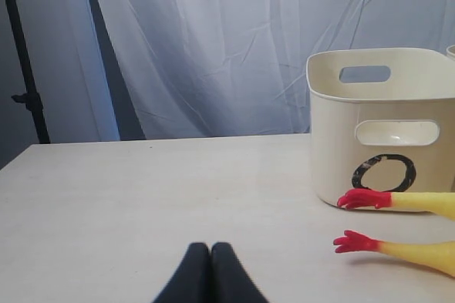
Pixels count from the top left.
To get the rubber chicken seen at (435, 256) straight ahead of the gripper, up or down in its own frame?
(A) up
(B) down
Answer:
(B)
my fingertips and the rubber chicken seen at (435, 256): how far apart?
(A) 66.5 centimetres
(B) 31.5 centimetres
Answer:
(B)
